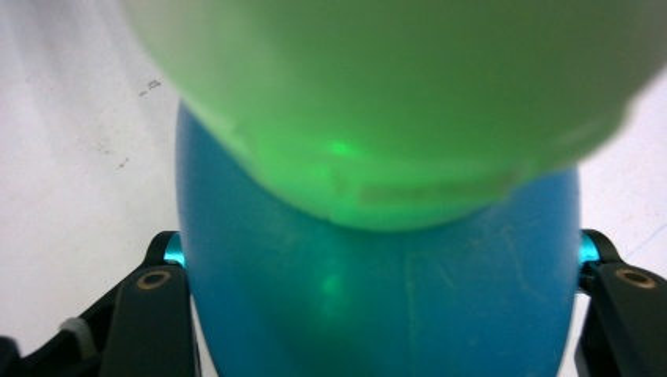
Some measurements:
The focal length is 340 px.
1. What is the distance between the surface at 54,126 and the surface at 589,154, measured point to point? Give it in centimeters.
35.2 centimeters
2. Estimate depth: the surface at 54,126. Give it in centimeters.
22.9 centimeters
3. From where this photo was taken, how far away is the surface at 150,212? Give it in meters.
0.209 meters
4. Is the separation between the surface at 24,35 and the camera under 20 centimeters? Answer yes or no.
No
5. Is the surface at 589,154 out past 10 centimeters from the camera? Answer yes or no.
Yes
